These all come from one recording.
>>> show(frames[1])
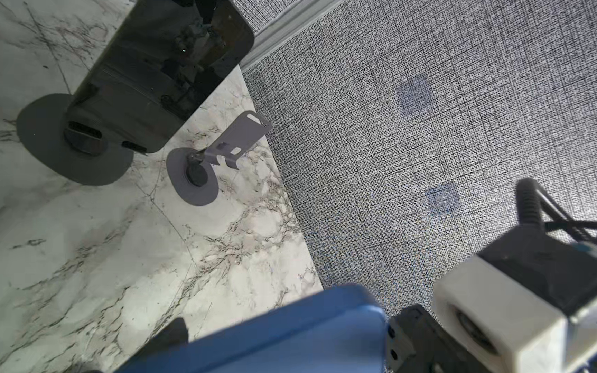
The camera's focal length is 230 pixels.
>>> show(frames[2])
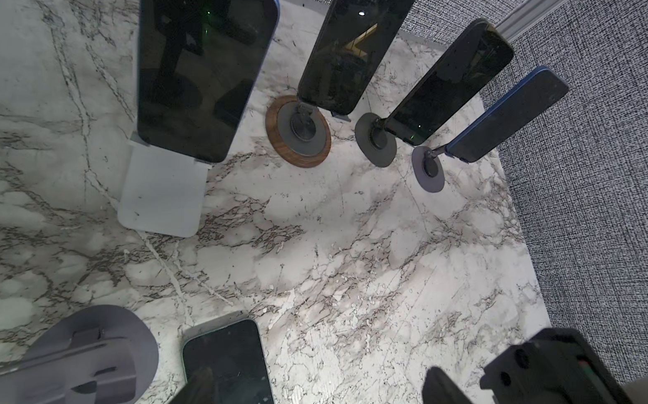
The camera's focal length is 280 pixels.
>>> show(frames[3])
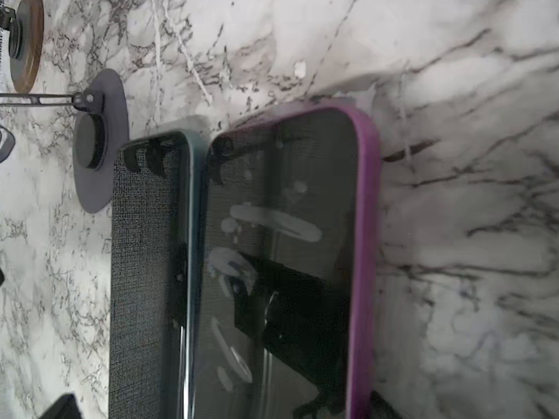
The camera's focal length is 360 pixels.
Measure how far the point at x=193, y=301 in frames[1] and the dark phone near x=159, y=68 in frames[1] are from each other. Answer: The 3D distance between the point at x=193, y=301 in frames[1] and the dark phone near x=159, y=68 in frames[1] comes to 22.9cm.
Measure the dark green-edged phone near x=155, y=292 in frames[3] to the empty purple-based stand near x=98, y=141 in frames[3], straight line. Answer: The dark green-edged phone near x=155, y=292 in frames[3] and the empty purple-based stand near x=98, y=141 in frames[3] are 10.5cm apart.
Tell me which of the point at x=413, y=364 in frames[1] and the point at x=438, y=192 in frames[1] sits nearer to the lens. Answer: For the point at x=413, y=364 in frames[1] versus the point at x=438, y=192 in frames[1], closer to the camera is the point at x=413, y=364 in frames[1].
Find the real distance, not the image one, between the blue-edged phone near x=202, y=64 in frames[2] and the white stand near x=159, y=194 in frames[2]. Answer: A straight line from the blue-edged phone near x=202, y=64 in frames[2] to the white stand near x=159, y=194 in frames[2] would be 12.8cm long.
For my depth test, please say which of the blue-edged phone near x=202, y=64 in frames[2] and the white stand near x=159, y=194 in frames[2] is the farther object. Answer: When the blue-edged phone near x=202, y=64 in frames[2] and the white stand near x=159, y=194 in frames[2] are compared by camera distance, the farther is the white stand.
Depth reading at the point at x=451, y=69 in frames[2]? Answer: Measured from the camera, the point at x=451, y=69 in frames[2] is 33.6cm away.
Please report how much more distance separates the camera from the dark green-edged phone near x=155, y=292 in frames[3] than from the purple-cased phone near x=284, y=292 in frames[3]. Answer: Measured from the camera, the dark green-edged phone near x=155, y=292 in frames[3] sits behind the purple-cased phone near x=284, y=292 in frames[3] by 4.4cm.
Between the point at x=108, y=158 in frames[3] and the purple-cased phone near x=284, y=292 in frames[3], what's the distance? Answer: Straight-line distance, the point at x=108, y=158 in frames[3] to the purple-cased phone near x=284, y=292 in frames[3]: 15.2cm.
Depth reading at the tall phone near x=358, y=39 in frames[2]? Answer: The tall phone near x=358, y=39 in frames[2] has a depth from the camera of 28.1cm.
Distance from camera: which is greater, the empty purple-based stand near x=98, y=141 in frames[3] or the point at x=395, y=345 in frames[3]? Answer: Of the empty purple-based stand near x=98, y=141 in frames[3] and the point at x=395, y=345 in frames[3], the one sitting further away is the empty purple-based stand near x=98, y=141 in frames[3].
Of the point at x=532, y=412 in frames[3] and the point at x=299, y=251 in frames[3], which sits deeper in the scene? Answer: Comparing how far the point at x=532, y=412 in frames[3] and the point at x=299, y=251 in frames[3] are from the camera, the farther is the point at x=299, y=251 in frames[3].
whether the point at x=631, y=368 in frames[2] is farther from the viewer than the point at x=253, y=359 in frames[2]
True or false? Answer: True
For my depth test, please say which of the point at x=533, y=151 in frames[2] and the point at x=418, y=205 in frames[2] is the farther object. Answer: When the point at x=533, y=151 in frames[2] and the point at x=418, y=205 in frames[2] are compared by camera distance, the farther is the point at x=533, y=151 in frames[2].
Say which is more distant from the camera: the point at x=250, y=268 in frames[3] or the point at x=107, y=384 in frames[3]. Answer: Comparing the point at x=250, y=268 in frames[3] with the point at x=107, y=384 in frames[3], the object at greater depth is the point at x=107, y=384 in frames[3].
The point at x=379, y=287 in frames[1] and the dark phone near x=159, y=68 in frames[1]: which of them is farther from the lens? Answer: As for the point at x=379, y=287 in frames[1] and the dark phone near x=159, y=68 in frames[1], the farther away is the point at x=379, y=287 in frames[1].
